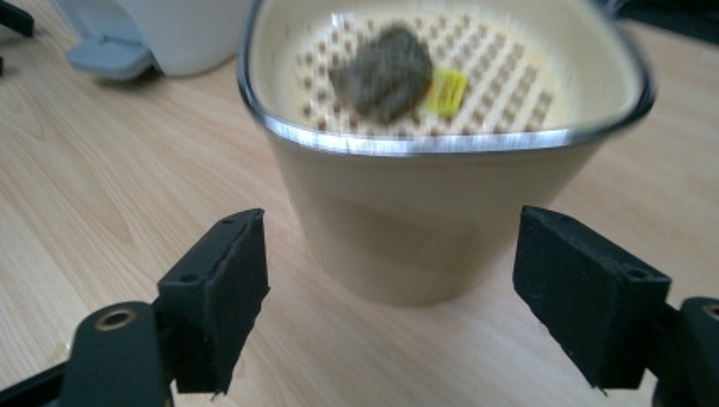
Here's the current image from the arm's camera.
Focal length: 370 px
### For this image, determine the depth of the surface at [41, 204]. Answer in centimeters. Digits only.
25.7

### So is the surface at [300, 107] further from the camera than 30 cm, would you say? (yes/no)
No

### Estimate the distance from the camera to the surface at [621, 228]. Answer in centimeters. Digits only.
23.6

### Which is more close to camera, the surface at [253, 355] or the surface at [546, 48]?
surface at [546, 48]

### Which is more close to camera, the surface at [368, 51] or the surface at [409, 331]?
surface at [368, 51]

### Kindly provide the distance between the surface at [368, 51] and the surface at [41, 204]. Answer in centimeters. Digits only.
25.7

